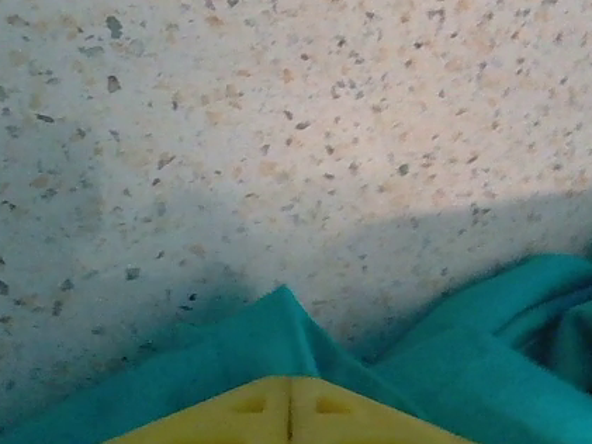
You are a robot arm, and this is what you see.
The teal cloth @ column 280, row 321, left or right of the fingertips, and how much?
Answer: left: 2 millimeters
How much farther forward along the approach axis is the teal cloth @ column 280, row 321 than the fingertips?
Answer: 15 millimeters
